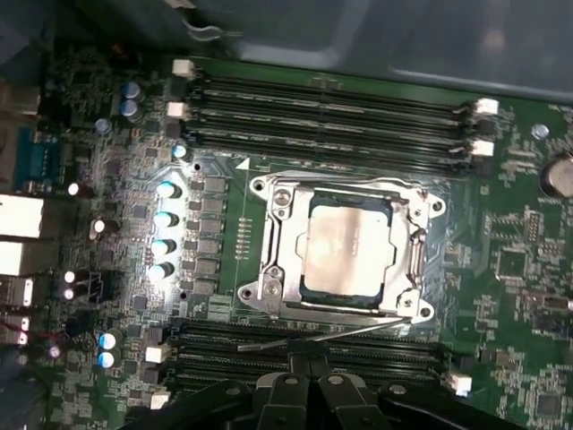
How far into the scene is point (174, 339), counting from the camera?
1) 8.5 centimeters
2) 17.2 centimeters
2)
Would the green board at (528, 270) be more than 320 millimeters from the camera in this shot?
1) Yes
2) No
2)
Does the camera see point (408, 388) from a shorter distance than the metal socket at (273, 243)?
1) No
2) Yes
2)
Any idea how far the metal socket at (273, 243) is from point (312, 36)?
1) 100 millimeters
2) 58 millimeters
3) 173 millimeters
1)
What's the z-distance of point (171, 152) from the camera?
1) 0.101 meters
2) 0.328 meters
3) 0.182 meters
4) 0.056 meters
3)
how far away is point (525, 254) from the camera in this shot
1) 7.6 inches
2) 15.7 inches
1)
